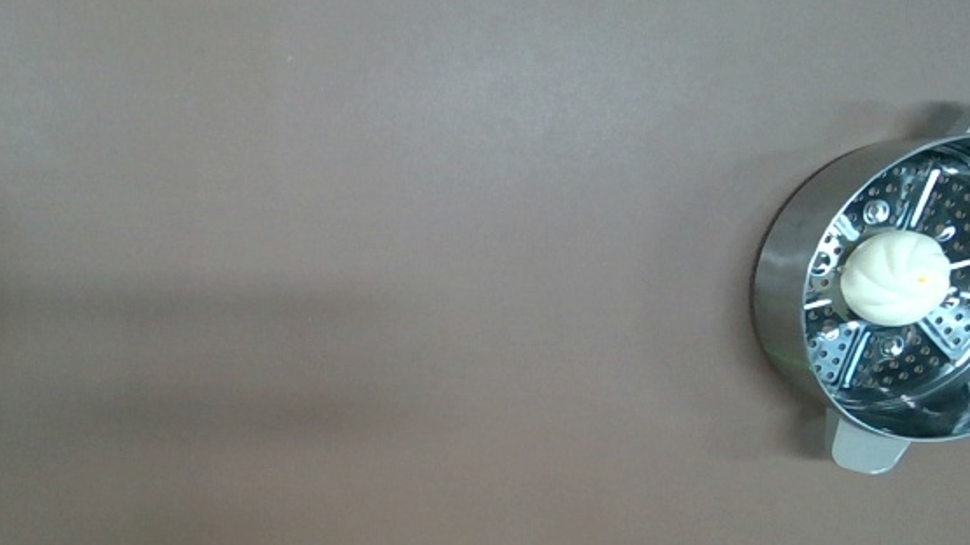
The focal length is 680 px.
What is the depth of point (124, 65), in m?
0.539
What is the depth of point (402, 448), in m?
0.624
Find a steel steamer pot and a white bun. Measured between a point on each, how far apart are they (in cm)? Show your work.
Steel steamer pot: pixel (780, 311), depth: about 55.0 cm
White bun: pixel (892, 273), depth: about 54.6 cm
Gap in the image plane: about 9.6 cm
Depth gap = 55.0 - 54.6 = 0.4 cm
Straight-line distance = sqrt(gap in the image plane^2 + depth gap^2) = sqrt(9.6^2 + 0.4^2) = 9.6 cm
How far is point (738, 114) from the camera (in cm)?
54.8
